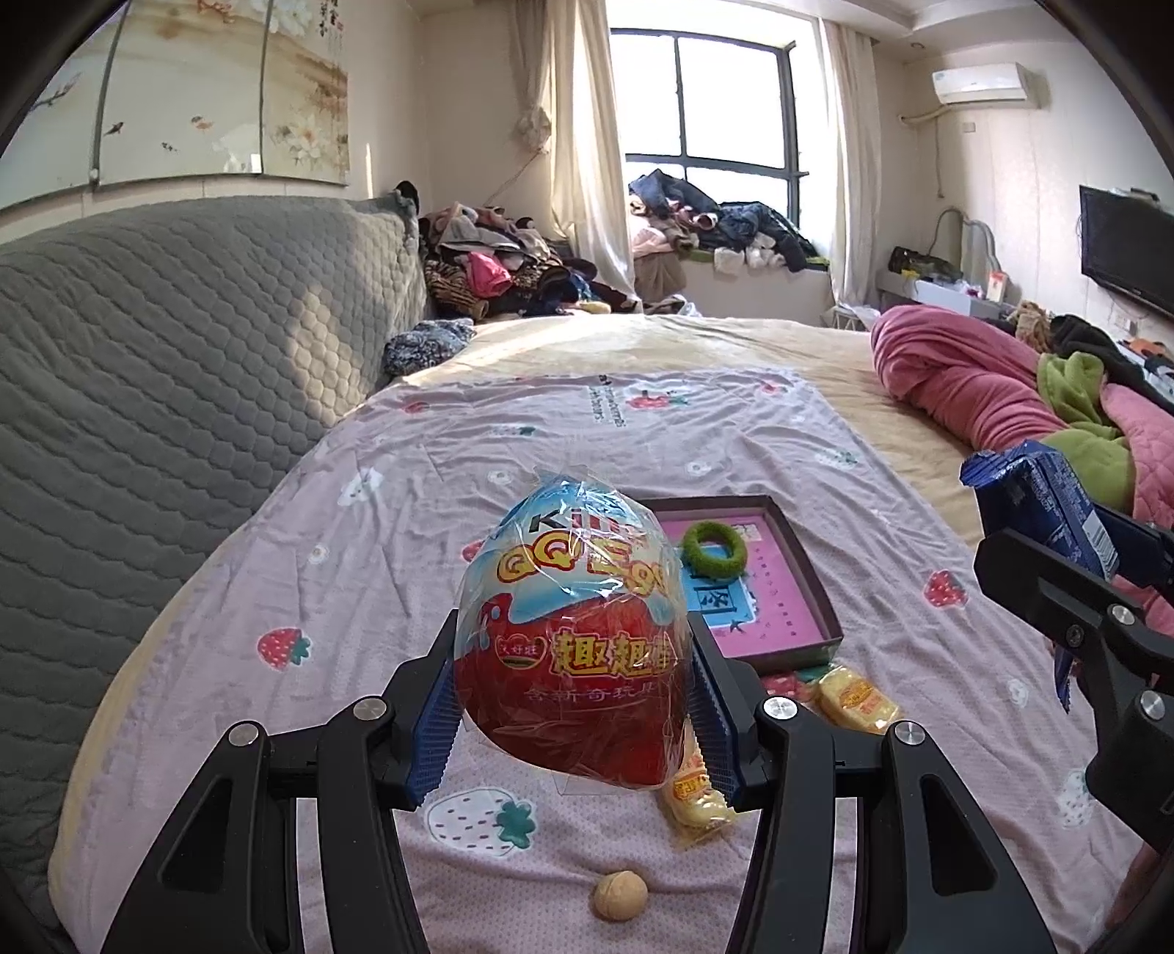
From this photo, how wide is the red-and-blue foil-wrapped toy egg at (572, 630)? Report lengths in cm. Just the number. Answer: 4.9
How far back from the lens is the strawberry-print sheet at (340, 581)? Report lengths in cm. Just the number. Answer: 45.9
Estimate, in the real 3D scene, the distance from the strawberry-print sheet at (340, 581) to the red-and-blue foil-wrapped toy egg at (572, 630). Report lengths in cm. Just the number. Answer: 47.0
